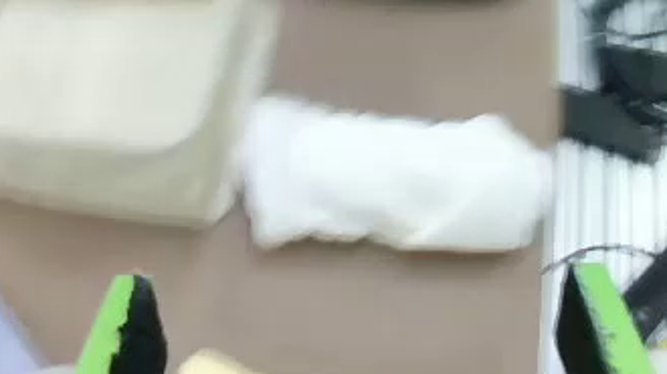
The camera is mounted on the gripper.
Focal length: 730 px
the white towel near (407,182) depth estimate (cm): 52
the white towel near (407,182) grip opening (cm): 10
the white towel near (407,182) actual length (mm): 227
